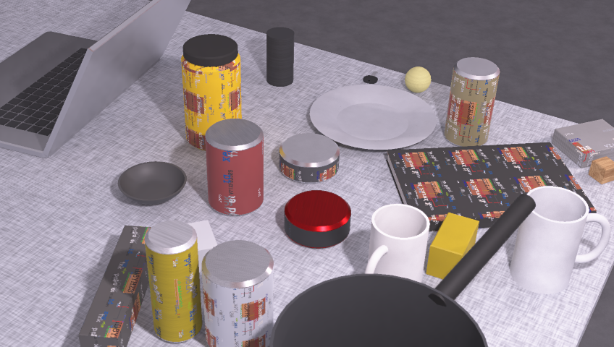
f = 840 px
Work out which of the block at pixel (451, 244) and the surface at (184, 58) is closer to the camera. The block at pixel (451, 244).
What's the depth of the book at pixel (476, 178) in this frame (mm)? Write numbers in words. One thousand one hundred fifty-five millimetres.
Of the two, the jar at pixel (210, 84) and the key at pixel (371, 78), which is closest to the camera? The jar.
Kindly provide the distance between the key at pixel (371, 78) and the block at pixel (451, 244). Answer in mm. Write numbers in words. Four hundred ninety-five millimetres.
